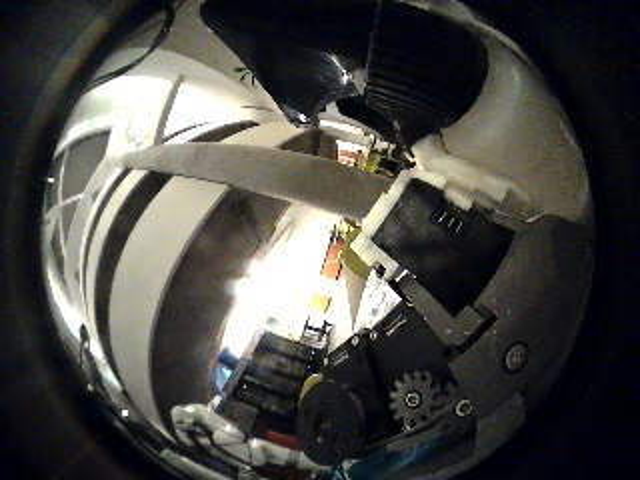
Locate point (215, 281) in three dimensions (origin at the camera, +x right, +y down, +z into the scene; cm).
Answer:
(-154.9, 68.1, 199.6)

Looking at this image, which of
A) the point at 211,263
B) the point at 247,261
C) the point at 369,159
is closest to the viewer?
the point at 211,263

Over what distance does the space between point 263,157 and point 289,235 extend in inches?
160.98

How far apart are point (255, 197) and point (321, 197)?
4.138 ft

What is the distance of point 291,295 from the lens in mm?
4870

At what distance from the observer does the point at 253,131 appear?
2.802m

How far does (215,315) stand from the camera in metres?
2.178

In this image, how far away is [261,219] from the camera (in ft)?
8.854

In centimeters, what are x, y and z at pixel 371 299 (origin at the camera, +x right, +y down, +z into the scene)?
(21.9, 25.7, 57.9)

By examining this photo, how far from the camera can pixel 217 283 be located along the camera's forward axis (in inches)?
80.82

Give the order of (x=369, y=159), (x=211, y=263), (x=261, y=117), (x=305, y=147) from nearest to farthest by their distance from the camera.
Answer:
(x=211, y=263), (x=369, y=159), (x=305, y=147), (x=261, y=117)

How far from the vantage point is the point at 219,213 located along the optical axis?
1.707 metres

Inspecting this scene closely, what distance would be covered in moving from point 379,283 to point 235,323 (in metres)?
4.294

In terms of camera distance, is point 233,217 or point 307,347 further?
point 307,347

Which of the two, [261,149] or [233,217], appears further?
[233,217]

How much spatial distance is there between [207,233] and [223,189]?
610mm

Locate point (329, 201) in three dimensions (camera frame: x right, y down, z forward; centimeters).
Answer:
(12.7, -38.2, 163.3)

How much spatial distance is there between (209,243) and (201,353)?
218.5 centimetres

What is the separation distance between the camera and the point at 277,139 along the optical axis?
2.560 meters

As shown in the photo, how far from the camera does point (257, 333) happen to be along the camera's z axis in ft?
11.358

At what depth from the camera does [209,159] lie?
5.529 ft

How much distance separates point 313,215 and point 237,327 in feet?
14.405

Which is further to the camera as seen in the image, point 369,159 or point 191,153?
point 369,159
